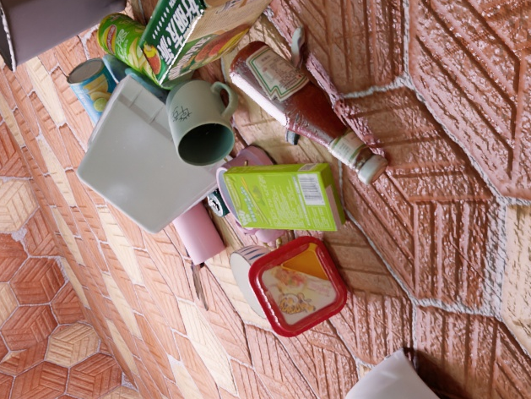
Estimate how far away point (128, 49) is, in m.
1.17
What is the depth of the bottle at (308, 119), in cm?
84.9
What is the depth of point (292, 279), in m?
1.02
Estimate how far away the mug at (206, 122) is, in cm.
108.9
